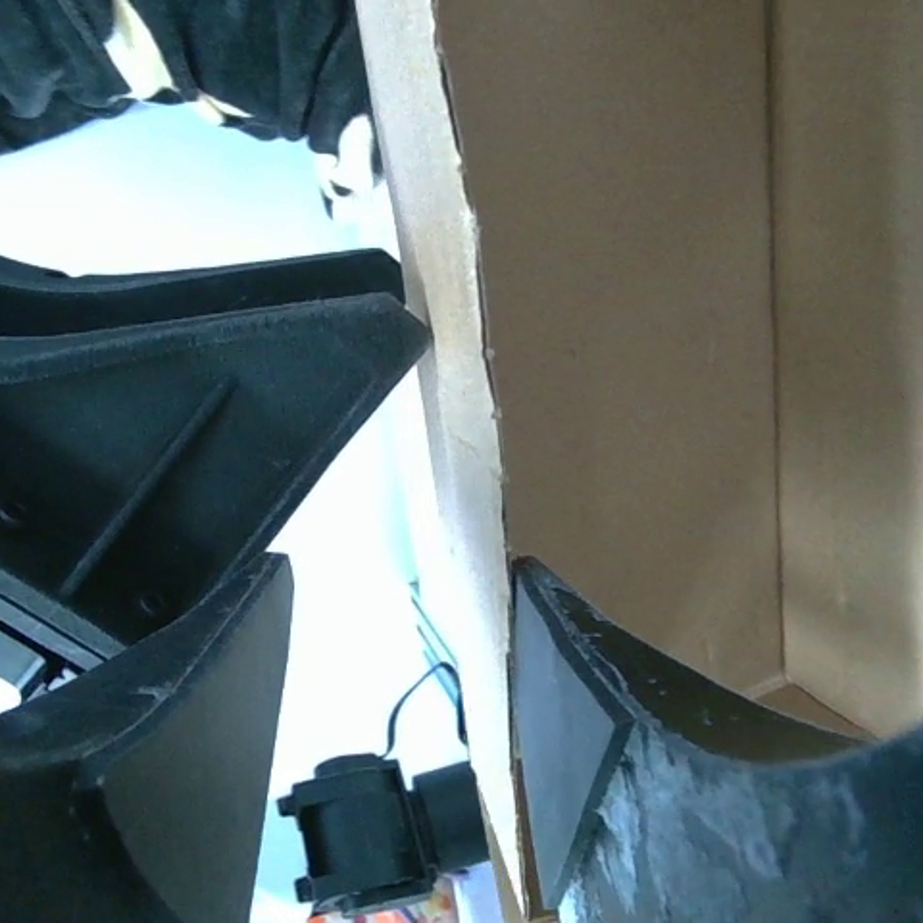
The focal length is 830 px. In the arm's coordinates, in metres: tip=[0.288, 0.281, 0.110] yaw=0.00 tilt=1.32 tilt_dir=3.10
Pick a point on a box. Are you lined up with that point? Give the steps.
Box: pixel (804, 229)
Going straight down, the gripper lands at: (897, 462)
Error right in the image: about -0.045 m
Error up in the image: about 0.026 m
Image right, in the arm's axes = (cos(yaw), sin(yaw)) = (cos(0.00), sin(0.00)) = (1.000, 0.000)
Image up, in the arm's axes = (-sin(yaw), cos(yaw)) = (0.000, 1.000)
Move = error right * image right + error up * image up = -0.045 * (1.000, 0.000) + 0.026 * (0.000, 1.000) = (-0.045, 0.026) m
New position = tip + move = (0.288, 0.281) + (-0.045, 0.026) = (0.243, 0.307) m
Distance to move = sqrt((-0.045)^2 + 0.026^2) = 0.052 m
Lined up (within 0.02 m)? 0.052 >= 0.02, so no
